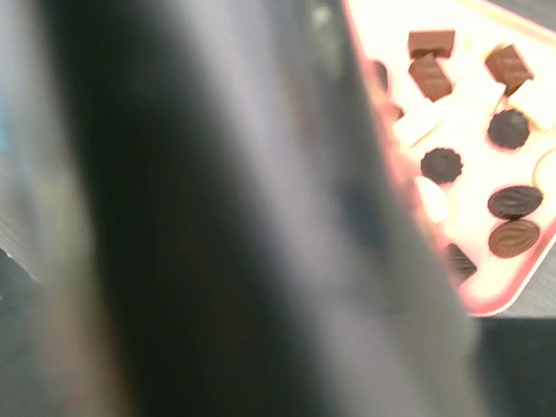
Measured across, the loose chocolate at pixel 441,166 comes to 2.8 cm.
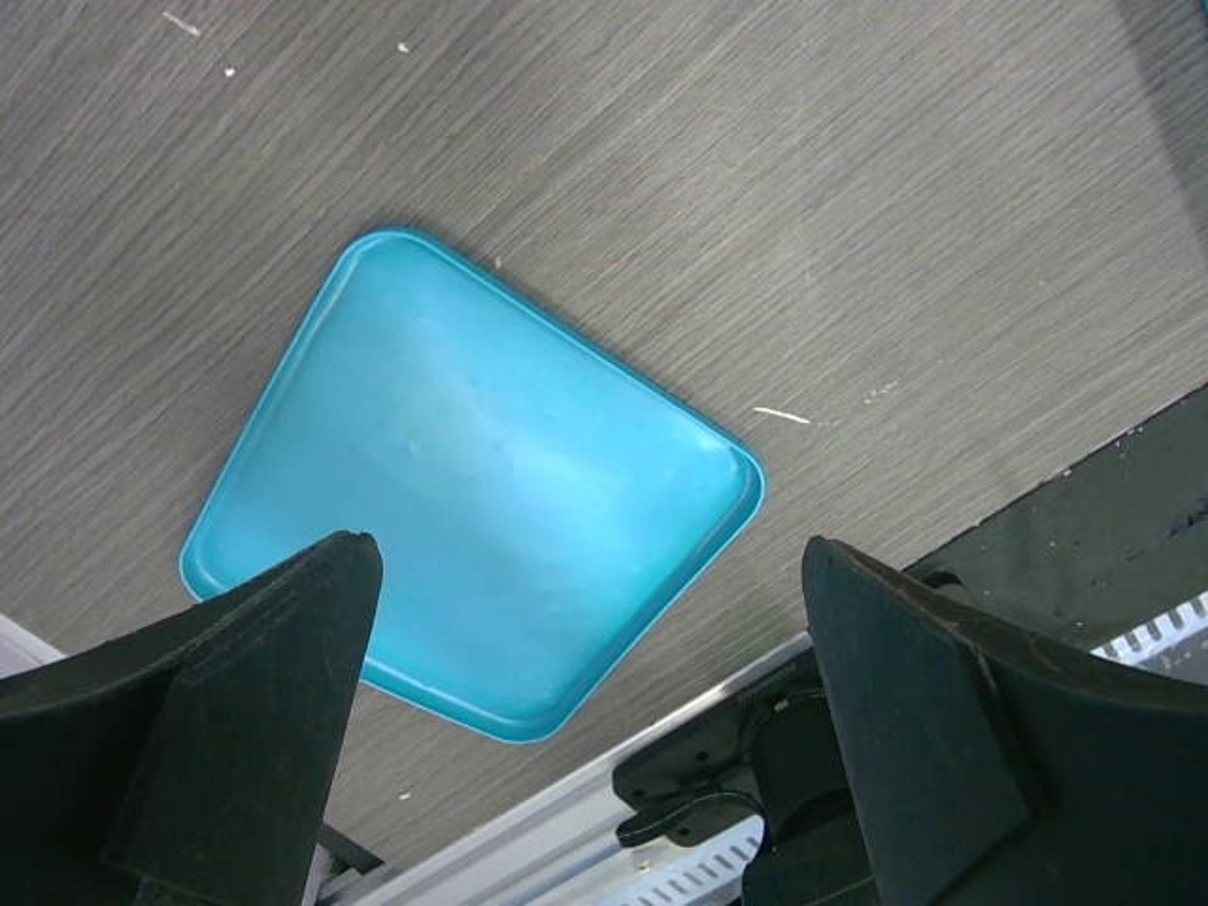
Measured across, the teal lid at pixel 491,474 comes to 18.7 cm.
